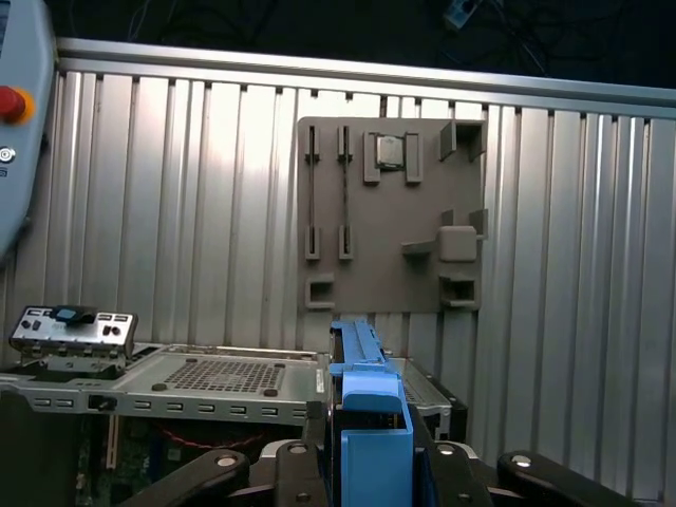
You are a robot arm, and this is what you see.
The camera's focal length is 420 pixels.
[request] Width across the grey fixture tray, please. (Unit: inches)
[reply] 7.9 inches
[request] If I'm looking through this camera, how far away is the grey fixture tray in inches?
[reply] 18.4 inches
